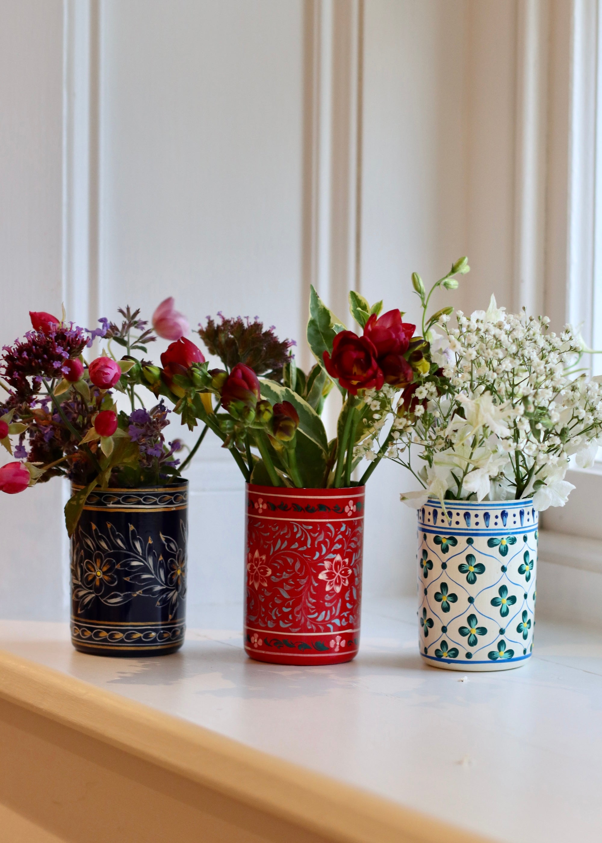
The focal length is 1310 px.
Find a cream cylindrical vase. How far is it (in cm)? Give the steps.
Pixel: (477, 584)
Edge pixels: (474, 668), (479, 503)
Size in pixels = √((479 - 474)² + (668 - 503)²) = 165 px
Real size ≈ 9.9 cm
Depth = focal length × real size / size in pixels = 1310 × 9.9 / 165 = 78.6 cm
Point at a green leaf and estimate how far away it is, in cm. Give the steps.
Pixel: (321, 327)
Edge pixels: (312, 285), (323, 364)
Size in pixels = √((323 - 312)² + (364 - 285)²) = 80 px
Real size ≈ 5.0 cm
Depth = focal length × real size / size in pixels = 1310 × 5.0 / 80 = 81.9 cm
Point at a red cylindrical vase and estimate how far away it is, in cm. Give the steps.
Pixel: (303, 574)
Edge pixels: (300, 663), (307, 490)
Size in pixels = √((307 - 300)² + (663 - 490)²) = 173 px
Real size ≈ 10.6 cm
Depth = focal length × real size / size in pixels = 1310 × 10.6 / 173 = 80.3 cm
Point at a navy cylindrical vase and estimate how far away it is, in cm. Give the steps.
Pixel: (130, 571)
Edge pixels: (120, 654), (140, 489)
Size in pixels = √((140 - 120)² + (654 - 489)²) = 166 px
Real size ≈ 10.3 cm
Depth = focal length × real size / size in pixels = 1310 × 10.3 / 166 = 81.3 cm
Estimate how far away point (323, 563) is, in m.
0.794
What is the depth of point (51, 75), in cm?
89.5
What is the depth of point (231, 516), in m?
0.972
